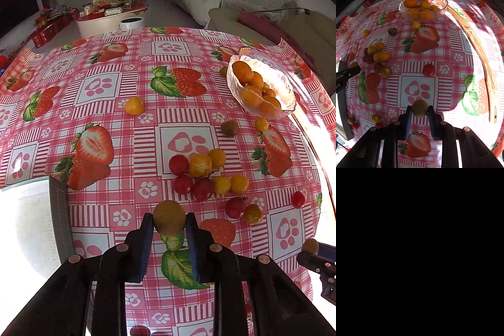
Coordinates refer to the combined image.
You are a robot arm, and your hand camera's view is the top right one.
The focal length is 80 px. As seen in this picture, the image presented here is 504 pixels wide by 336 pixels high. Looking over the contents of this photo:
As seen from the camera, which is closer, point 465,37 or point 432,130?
point 432,130

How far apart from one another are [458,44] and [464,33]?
0.146 feet

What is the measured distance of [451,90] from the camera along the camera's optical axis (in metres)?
0.138

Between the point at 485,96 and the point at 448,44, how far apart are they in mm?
137

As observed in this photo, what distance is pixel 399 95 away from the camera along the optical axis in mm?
153

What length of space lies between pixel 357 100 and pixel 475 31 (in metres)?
0.368

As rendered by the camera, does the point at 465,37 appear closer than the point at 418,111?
No

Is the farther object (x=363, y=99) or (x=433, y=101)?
(x=363, y=99)

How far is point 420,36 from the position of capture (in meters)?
0.158

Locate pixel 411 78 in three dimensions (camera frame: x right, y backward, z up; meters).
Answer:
(-0.017, -0.152, 0.011)

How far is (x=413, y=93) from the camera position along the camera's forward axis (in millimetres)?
149

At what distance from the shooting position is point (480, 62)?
13.2 cm

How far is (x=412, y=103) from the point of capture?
0.148m

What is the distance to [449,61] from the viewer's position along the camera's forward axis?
143 mm

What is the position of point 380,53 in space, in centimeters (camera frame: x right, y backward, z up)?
(-8.5, -15.0, 6.7)

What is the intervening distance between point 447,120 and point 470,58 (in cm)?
13.6

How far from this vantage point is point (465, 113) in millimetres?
129
